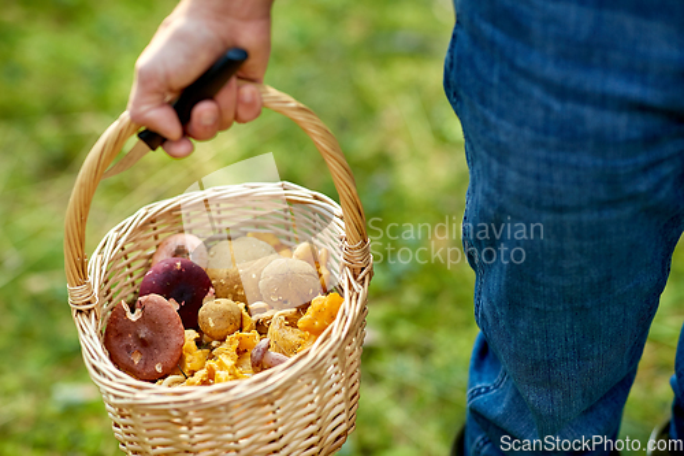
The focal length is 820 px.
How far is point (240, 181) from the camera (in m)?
0.843
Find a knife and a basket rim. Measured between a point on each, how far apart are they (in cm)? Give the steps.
Knife: pixel (185, 106), depth: about 62.4 cm
Basket rim: pixel (227, 389), depth: about 61.2 cm
Difference in the image plane: about 21.7 cm
Depth difference = 62.4 - 61.2 = 1.2 cm
Total distance = sqrt(difference in the image plane^2 + depth difference^2) = sqrt(21.7^2 + 1.2^2) = 21.7 cm
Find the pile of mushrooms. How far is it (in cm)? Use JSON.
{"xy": [219, 310], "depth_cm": 72.5}
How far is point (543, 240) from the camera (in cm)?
58.1
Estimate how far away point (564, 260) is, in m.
0.585
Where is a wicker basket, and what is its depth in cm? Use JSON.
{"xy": [259, 399], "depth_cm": 60.6}
